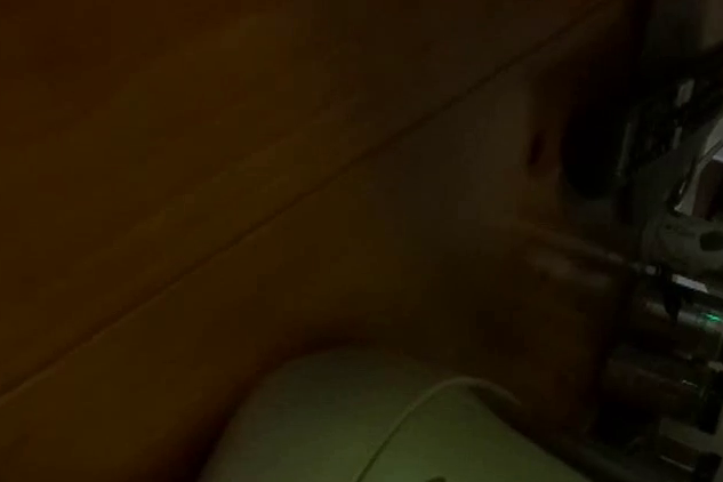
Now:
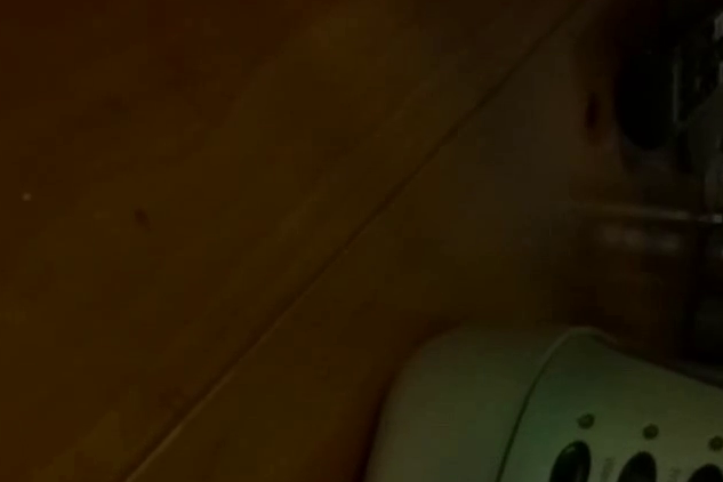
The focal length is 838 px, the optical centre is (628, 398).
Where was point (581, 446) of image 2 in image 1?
out of view
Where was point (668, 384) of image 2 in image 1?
[532, 461]
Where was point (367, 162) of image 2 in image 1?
[268, 168]
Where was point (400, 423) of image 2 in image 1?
[244, 441]
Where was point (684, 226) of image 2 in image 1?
[613, 272]
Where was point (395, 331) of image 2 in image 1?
[265, 342]
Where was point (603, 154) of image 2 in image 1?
[540, 193]
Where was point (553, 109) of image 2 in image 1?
[494, 141]
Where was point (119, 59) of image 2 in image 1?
out of view
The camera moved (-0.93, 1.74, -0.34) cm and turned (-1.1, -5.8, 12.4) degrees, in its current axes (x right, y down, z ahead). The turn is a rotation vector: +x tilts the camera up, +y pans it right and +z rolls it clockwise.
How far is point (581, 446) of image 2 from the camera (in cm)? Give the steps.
Match in image 1: out of view, so can't triangulate
Depth: about 19.5 cm
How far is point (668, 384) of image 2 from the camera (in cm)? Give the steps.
Match in image 1: (532, 461)
Lens distortion: small
Without the rotation = (532, 461) rotated by (1.1, 5.8, -12.4) degrees = (631, 455)
Disparity in y = 455 - 384 = 71 px
Pixels from centre = 455 - 398 = 57 px
Depth = (focal length * move down - pixels from centre * move ahead) / disparity = (838 * 1.74 - 57 * (-0.34)) / 71 = (1458.12 - (-19.38)) / 71 = 1477.5 / 71 = 20.8 cm
